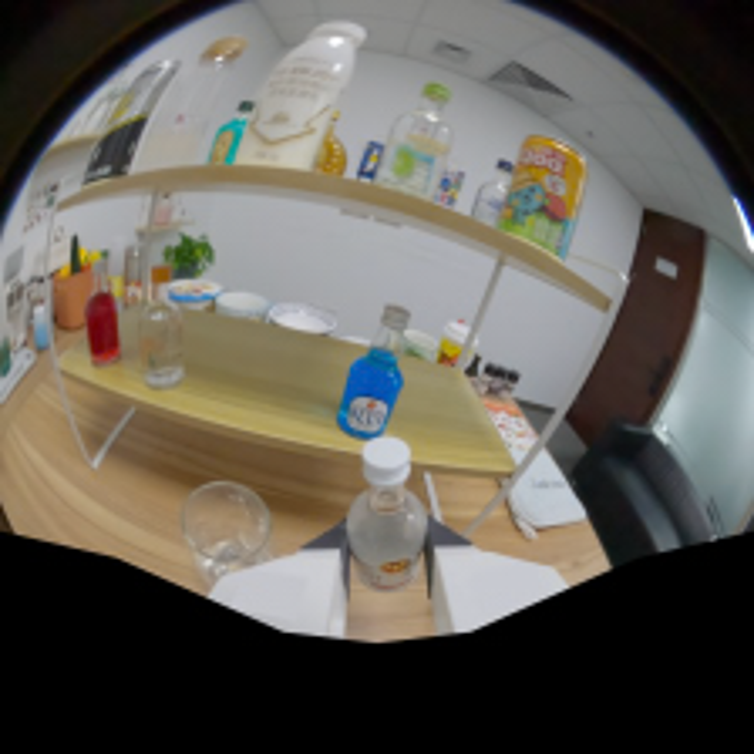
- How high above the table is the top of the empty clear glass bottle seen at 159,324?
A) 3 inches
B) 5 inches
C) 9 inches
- C
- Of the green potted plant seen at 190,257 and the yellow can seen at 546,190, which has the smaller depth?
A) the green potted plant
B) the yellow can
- B
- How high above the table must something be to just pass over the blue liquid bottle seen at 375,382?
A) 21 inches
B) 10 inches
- B
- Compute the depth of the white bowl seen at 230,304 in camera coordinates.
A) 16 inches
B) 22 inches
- B
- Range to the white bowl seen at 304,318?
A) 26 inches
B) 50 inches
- A
